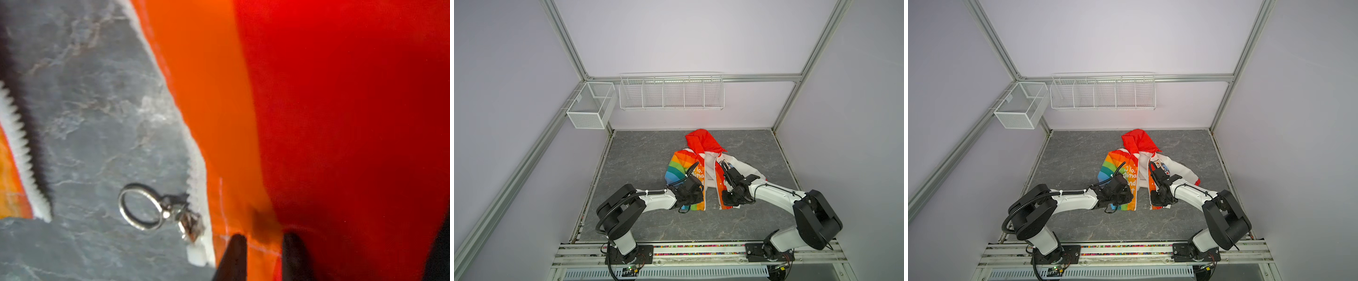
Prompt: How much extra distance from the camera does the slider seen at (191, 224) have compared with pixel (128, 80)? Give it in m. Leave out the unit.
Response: 0.023

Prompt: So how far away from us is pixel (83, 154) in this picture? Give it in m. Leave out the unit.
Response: 0.126

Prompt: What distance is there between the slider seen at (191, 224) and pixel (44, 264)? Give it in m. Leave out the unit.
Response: 0.102

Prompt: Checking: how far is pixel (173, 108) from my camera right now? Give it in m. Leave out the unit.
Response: 0.100

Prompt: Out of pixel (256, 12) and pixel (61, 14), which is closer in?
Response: pixel (256, 12)

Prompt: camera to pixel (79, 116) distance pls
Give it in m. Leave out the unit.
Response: 0.117

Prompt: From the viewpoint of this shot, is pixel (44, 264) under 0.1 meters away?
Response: no

